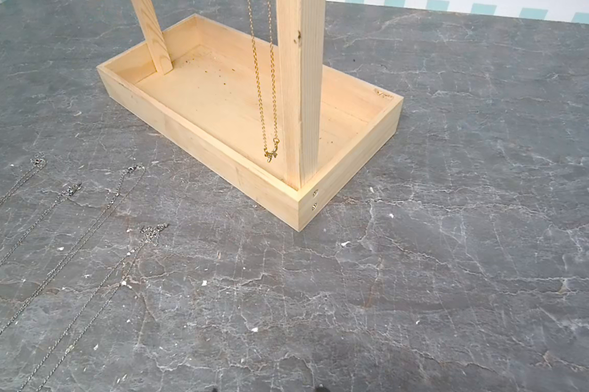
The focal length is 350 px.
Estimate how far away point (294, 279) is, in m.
0.262
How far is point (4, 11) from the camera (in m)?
0.630
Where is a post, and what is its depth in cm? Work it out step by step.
Pixel: (305, 111)
Endpoints: (279, 56), (322, 56)
Size in pixels = 322 - 279 = 43 px
Physical size ~ 2.7 cm
Distance = focal length * physical size / size in pixels = 350 * 2.7 / 43 = 22.0 cm
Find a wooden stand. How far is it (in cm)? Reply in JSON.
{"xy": [182, 79], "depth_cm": 43.5}
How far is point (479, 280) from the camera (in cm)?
25.0
